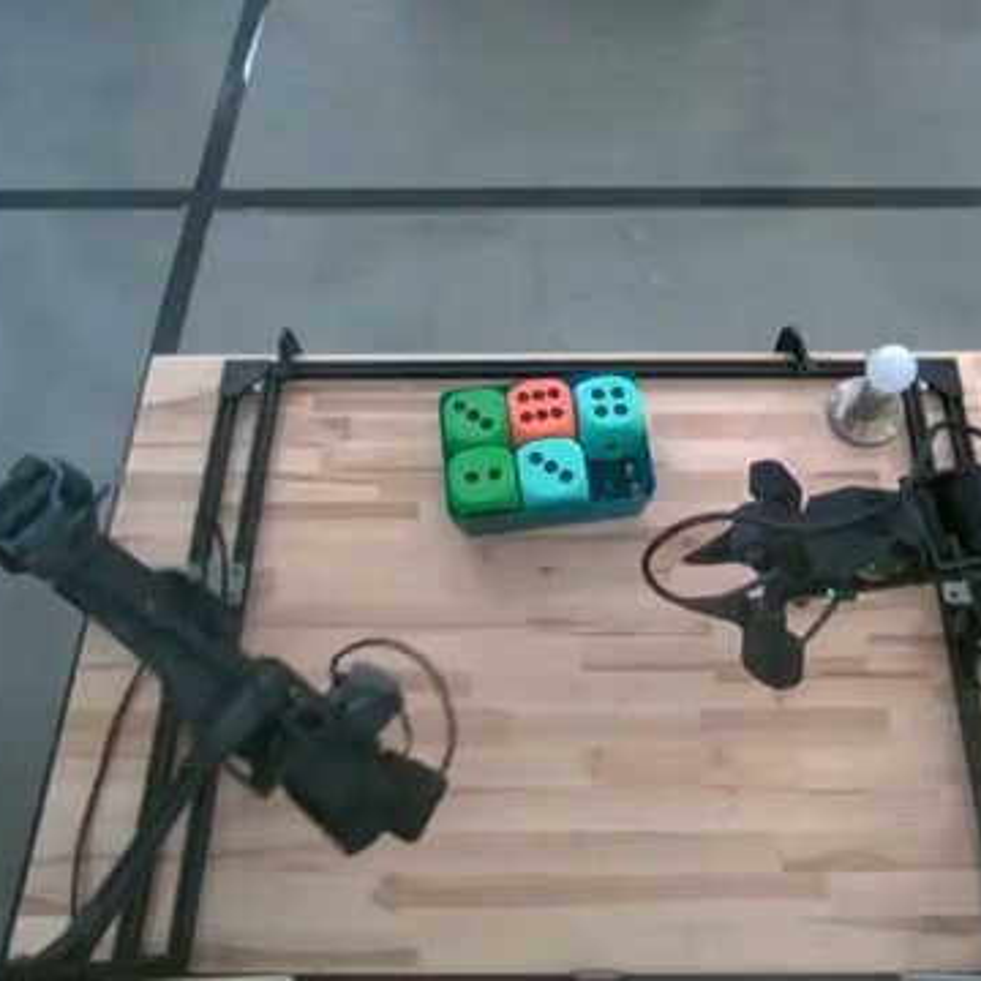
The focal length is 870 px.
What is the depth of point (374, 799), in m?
0.637
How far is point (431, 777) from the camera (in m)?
0.730
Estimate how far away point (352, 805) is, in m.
0.618
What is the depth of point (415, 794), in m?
0.724
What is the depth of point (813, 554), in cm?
67.6
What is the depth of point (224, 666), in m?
0.613
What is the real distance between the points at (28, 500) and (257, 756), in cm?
26.7
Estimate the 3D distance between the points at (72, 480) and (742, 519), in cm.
51.9
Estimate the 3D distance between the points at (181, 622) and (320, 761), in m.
0.141
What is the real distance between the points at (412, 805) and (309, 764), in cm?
12.4
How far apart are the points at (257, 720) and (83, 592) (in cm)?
15.5
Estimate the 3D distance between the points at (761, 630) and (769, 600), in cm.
4.0
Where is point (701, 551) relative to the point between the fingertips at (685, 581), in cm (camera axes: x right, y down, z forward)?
1.4, -2.7, -0.6
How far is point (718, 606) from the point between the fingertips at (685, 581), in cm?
5.5
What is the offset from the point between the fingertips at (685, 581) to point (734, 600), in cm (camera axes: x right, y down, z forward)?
3.0, 0.8, -7.0
